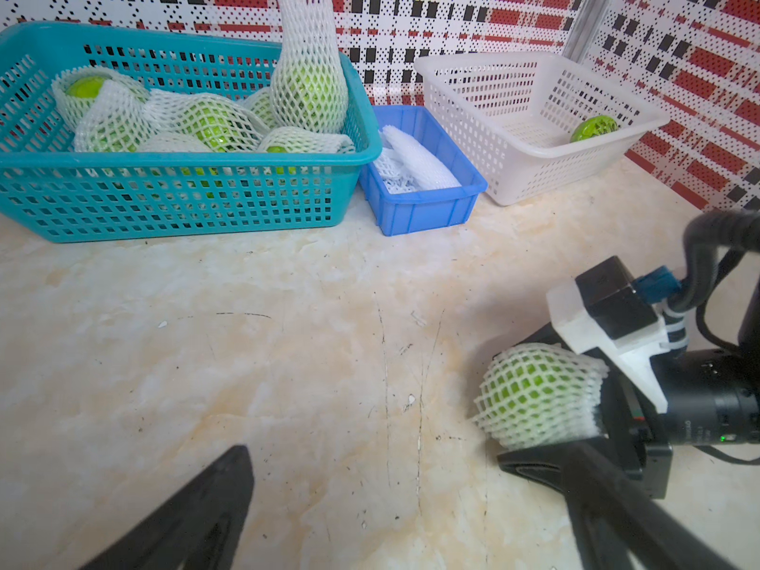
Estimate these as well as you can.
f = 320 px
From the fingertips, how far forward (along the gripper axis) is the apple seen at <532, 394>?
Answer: 11 cm
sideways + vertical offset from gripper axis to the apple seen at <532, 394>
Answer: 9 cm right, then 8 cm down
